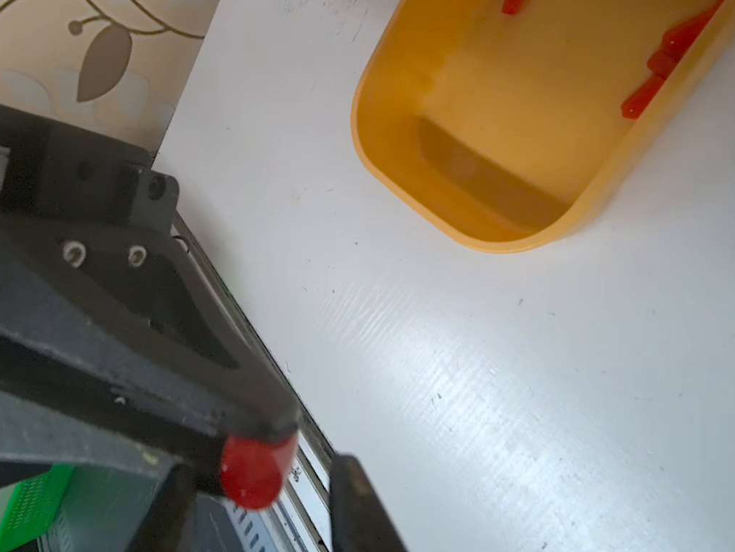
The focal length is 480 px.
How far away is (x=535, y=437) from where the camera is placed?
33.3cm

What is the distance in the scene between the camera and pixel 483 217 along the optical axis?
0.343 m

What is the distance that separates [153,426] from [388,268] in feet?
0.986

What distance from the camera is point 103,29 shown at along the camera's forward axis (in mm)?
536

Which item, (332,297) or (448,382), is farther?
(332,297)

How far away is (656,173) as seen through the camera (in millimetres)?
299

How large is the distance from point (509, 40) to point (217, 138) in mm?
330

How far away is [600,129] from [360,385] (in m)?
0.232

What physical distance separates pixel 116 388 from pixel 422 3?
1.004ft

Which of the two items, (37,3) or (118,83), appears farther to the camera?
(118,83)

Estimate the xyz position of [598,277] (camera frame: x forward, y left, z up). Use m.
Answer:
(0.314, -0.125, 0.002)

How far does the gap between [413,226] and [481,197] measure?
54 mm

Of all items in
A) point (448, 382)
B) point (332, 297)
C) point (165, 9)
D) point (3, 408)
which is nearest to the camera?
point (3, 408)

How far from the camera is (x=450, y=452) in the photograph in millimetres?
362

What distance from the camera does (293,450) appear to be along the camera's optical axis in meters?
0.106

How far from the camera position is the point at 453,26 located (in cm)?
34.9

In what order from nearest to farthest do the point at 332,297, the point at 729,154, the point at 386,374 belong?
1. the point at 729,154
2. the point at 386,374
3. the point at 332,297

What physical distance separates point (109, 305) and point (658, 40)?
31.7cm

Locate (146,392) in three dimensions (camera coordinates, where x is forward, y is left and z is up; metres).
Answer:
(0.096, 0.046, -0.023)

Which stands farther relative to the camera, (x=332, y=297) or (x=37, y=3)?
(x=37, y=3)

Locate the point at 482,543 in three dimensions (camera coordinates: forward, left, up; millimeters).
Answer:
(349, -65, -154)

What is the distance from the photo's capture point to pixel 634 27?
30.3 cm

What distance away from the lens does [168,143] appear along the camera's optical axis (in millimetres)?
599
